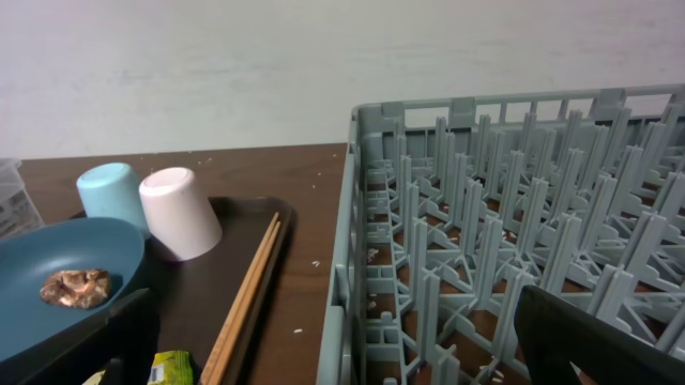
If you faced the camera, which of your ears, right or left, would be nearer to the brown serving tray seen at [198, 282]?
right
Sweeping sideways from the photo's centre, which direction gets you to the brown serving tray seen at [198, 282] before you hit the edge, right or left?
left
